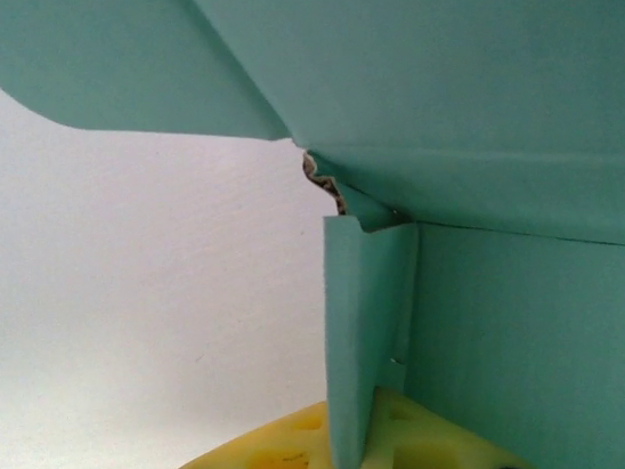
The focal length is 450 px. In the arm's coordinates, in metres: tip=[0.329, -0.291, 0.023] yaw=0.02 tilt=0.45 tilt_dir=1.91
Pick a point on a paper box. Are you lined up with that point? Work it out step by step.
Paper box: at (544, 358)
Spot straight below the gripper: (352, 401)
Gap right in the image ~ 0.039 m
Gap up in the image ~ 0.015 m
Image right, in the arm's axes = (cos(yaw), sin(yaw)) = (cos(0.02), sin(0.02)) = (1.000, 0.020)
Image up, in the arm's axes = (-sin(yaw), cos(yaw)) = (-0.020, 1.000)
Move = gap right * image right + gap up * image up = 0.039 * (1.000, 0.020) + 0.015 * (-0.020, 1.000) = (0.039, 0.016) m
Goal = tip + move = (0.329, -0.291) + (0.039, 0.016) = (0.368, -0.275) m
Distance to move = sqrt(0.039**2 + 0.016**2) = 0.042 m
Lined up (within 0.02 m)? 0.042 >= 0.02, so no
